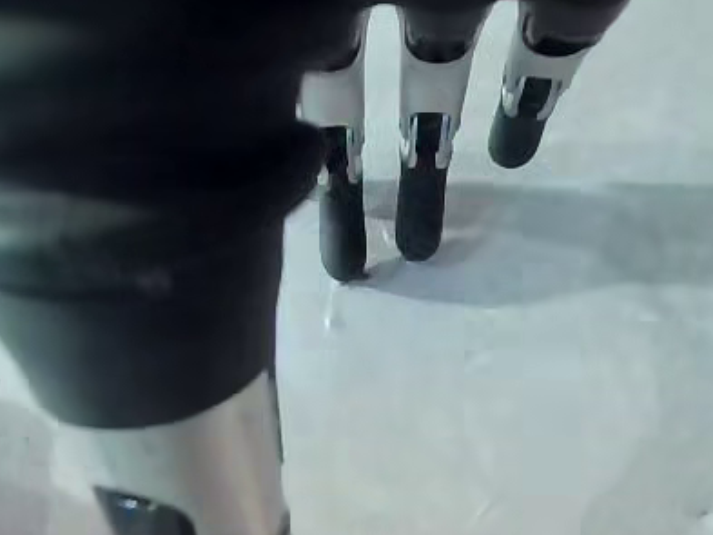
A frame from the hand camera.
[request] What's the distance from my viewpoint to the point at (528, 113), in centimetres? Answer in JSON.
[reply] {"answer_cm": 13.8}
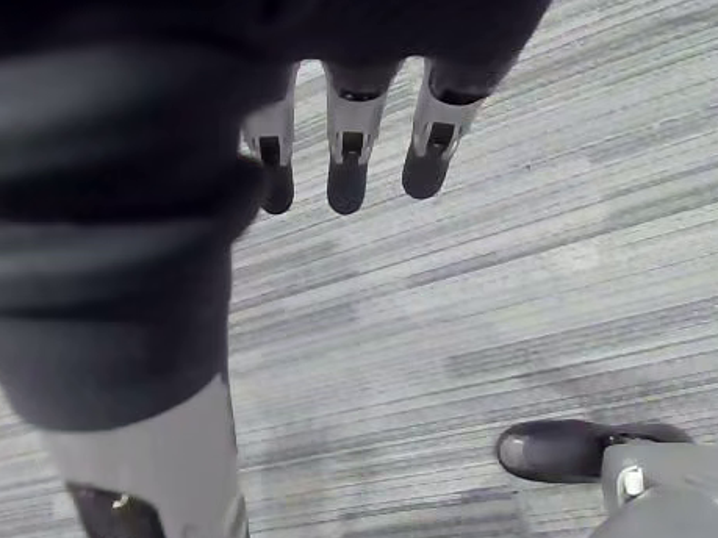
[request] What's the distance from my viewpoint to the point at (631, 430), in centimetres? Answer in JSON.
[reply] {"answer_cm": 55.7}
